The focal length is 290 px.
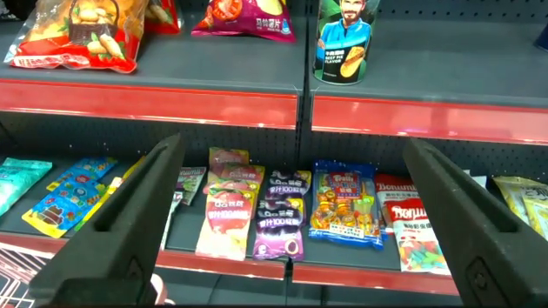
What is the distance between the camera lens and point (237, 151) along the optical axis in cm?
77.4

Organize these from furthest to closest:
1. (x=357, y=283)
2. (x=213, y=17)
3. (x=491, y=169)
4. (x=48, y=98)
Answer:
(x=491, y=169) → (x=357, y=283) → (x=213, y=17) → (x=48, y=98)

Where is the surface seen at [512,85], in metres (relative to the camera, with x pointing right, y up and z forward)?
(0.290, 0.083, 0.347)

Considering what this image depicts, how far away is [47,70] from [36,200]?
553 mm

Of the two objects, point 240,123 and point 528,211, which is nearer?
point 240,123

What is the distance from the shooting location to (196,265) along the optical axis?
60.4cm

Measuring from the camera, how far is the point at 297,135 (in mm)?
737

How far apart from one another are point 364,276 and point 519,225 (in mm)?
584

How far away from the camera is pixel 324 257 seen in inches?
23.76

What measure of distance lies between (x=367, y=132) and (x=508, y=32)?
38.1 centimetres

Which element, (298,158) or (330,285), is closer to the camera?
(330,285)

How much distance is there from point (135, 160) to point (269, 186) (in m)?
0.395

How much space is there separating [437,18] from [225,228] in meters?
0.592

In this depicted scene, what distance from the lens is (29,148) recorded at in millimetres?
866

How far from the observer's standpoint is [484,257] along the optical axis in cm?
7.9

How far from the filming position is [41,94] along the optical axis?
36.7cm

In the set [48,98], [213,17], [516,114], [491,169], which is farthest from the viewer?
[491,169]

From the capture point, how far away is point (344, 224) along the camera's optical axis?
2.071ft

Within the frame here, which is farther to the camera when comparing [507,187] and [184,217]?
[507,187]

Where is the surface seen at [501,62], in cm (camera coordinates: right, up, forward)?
(32.3, 13.1, 40.7)

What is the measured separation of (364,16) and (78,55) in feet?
1.161

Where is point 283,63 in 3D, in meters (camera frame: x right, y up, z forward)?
(0.012, 0.122, 0.390)

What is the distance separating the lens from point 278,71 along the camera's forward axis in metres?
0.370
